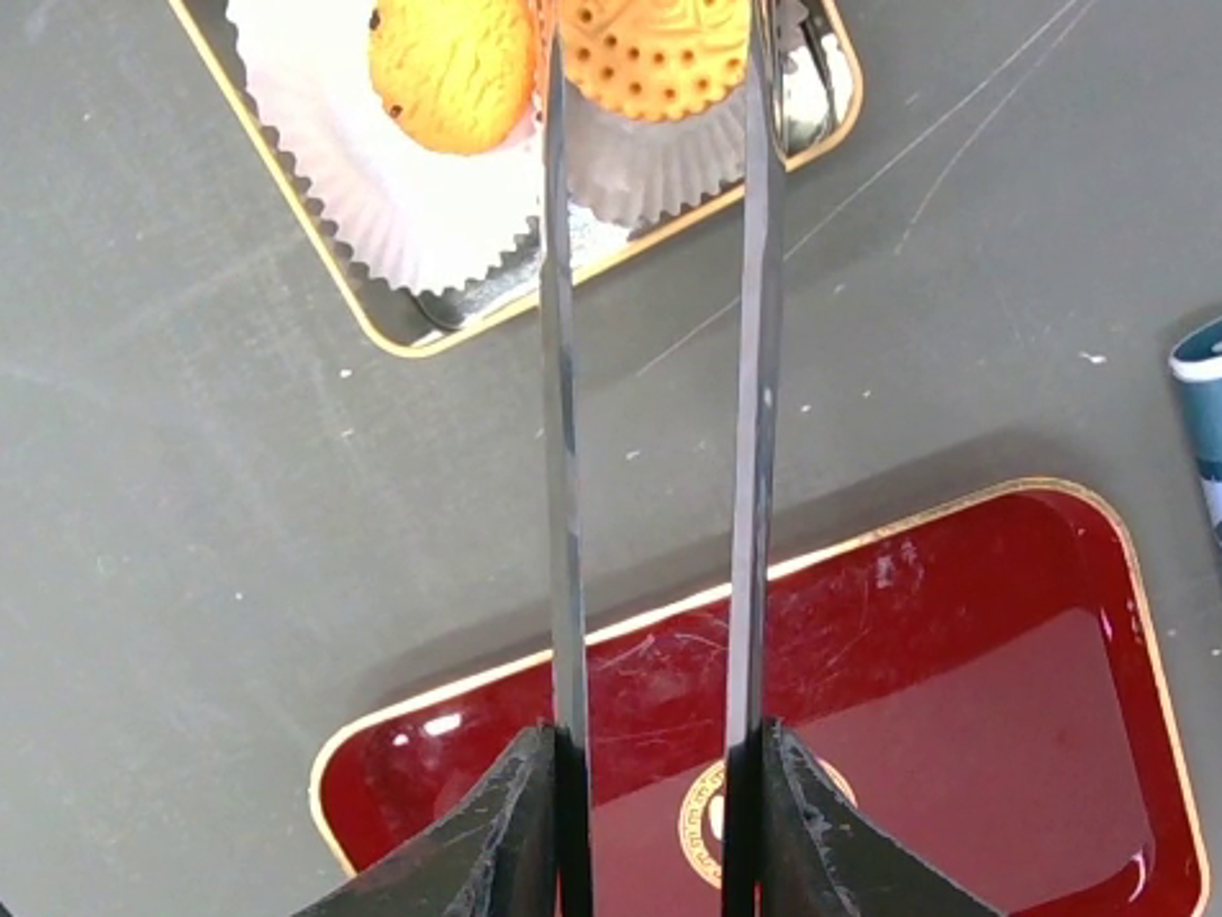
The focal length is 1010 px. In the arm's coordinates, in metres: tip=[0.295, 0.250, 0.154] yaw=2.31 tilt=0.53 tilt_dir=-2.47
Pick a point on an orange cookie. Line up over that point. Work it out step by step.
Orange cookie: pixel (653, 52)
Spot straight below the gripper: (650, 516)
Offset right in the image ≈ -0.001 m
Offset up in the image ≈ 0.098 m
Image right, in the arm's axes = (cos(yaw), sin(yaw)) = (cos(2.31), sin(2.31)) = (-0.674, 0.739)
Image up, in the arm's axes = (-sin(yaw), cos(yaw)) = (-0.739, -0.674)
Move = offset right × image right + offset up × image up = -0.001 × (-0.674, 0.739) + 0.098 × (-0.739, -0.674) = (-0.072, -0.067) m
New position = tip + move = (0.295, 0.250) + (-0.072, -0.067) = (0.223, 0.183) m
Distance to move = √((-0.072)² + (-0.067)²) = 0.098 m
Lined up already (within 0.02 m)? 0.098 ≥ 0.02, so no
